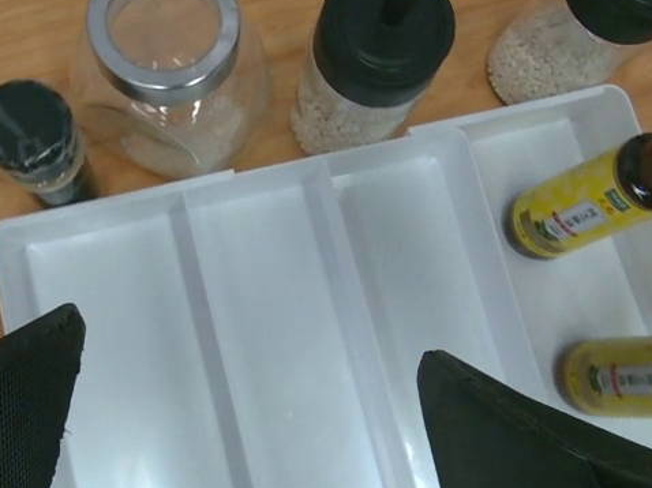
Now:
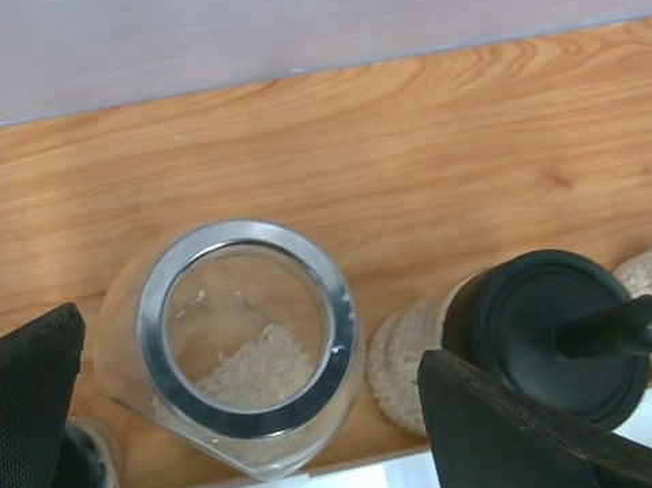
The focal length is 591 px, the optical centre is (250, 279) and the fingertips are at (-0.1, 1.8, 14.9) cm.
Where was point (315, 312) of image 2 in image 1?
[214, 15]
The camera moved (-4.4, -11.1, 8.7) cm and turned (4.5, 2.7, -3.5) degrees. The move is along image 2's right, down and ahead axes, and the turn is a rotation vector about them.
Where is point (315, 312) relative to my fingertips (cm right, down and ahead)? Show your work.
Match in image 1: (214, 15)
Lens distortion: small
Without the rotation = (214, 15) rotated by (-4.5, -2.7, 3.5) degrees = (202, 66)
Shift in y = 66 − 312 = -246 px
Pixels from centre = 66 − 279 = -213 px
Depth = (focal length × move down − pixels from centre × move ahead) / shift = (591 × (-11.1) − (-213) × 8.7) / (-246) = (-6560.1 − (-1853.1)) / (-246) = -4707 / (-246) = 19.1 cm
Right of the camera = (x − centre x) × depth / focal length = (315 − 250) × 19.1 / 591 = 2.1 cm
Down from the camera = (y − centre y) × depth / focal length = (312 − 279) × 19.1 / 591 = 1.1 cm
From the fingertips = (right, down, depth) − fingertips = (2.1, 1.1, 19.1) − (-0.1, 1.8, 14.9) = (2.2, -0.7, 4.2) cm
Between the fingers? no
